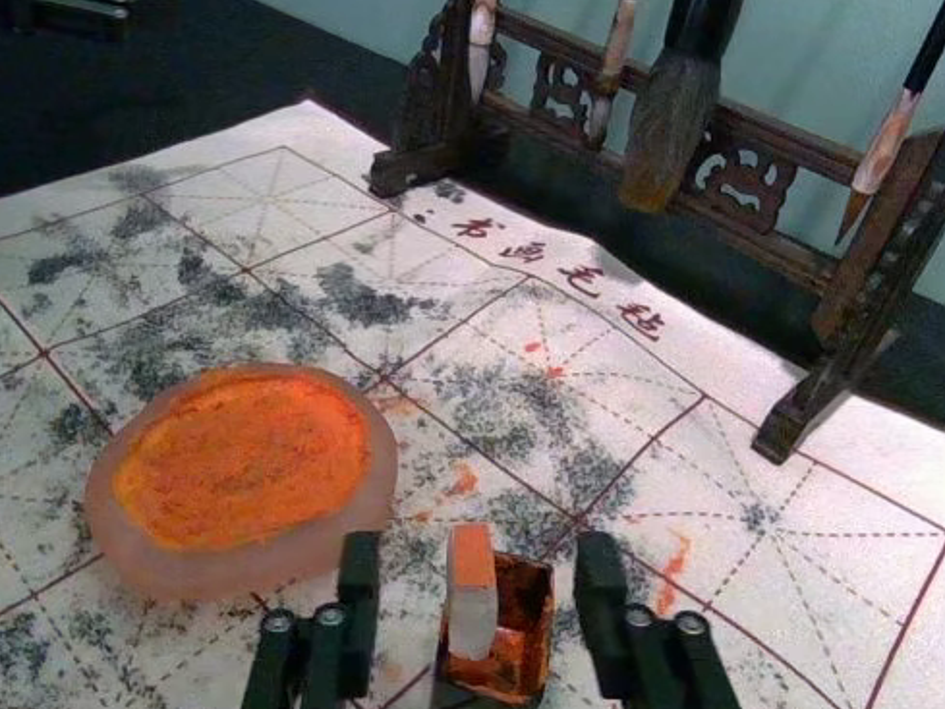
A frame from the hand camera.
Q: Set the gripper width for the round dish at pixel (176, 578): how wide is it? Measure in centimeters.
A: 10
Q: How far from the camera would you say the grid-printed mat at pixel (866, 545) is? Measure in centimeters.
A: 27
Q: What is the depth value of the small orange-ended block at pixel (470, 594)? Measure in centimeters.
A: 15
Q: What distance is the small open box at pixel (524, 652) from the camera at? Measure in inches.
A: 8
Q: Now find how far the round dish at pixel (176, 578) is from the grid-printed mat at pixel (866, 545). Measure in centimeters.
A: 24
